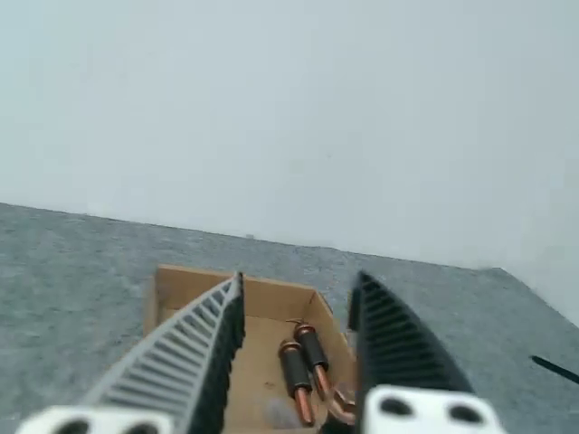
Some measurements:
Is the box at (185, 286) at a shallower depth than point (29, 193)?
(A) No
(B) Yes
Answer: B
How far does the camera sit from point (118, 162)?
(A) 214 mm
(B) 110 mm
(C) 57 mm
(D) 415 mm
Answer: D
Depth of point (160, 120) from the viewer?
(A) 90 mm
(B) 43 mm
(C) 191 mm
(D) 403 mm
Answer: D
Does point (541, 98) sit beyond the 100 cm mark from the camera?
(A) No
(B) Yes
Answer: A
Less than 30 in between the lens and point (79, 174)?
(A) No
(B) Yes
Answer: B
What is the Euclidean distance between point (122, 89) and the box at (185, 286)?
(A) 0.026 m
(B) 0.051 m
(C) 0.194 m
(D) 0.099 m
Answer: C
